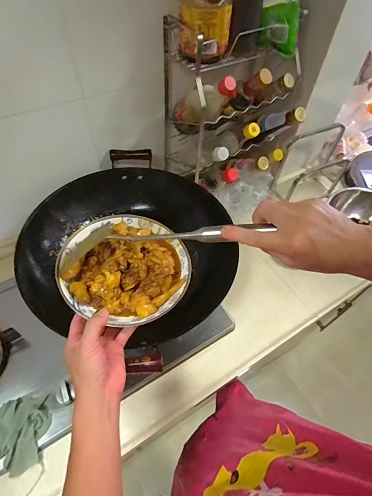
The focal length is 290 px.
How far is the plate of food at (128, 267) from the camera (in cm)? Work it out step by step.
Edges: (55, 271), (191, 271)
Actual size ≈ 22.7 cm
Size in pixels = 191 - 55 = 136 px
Distance = focal length * actual size / size in pixels = 290 * 22.7 / 136 = 48.4 cm
